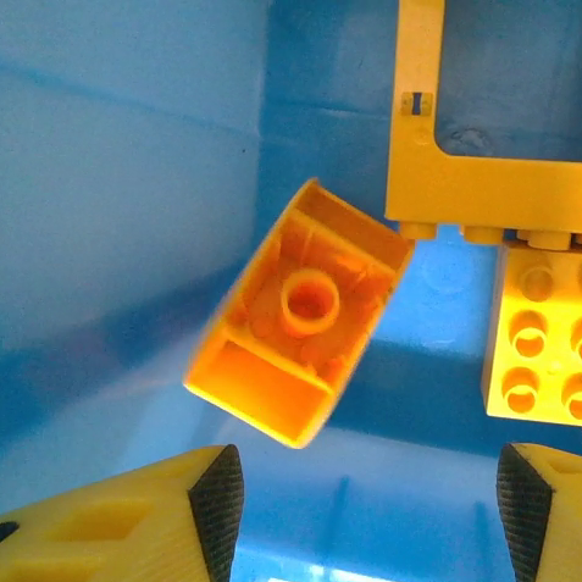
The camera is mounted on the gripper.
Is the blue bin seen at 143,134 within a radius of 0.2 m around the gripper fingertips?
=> yes
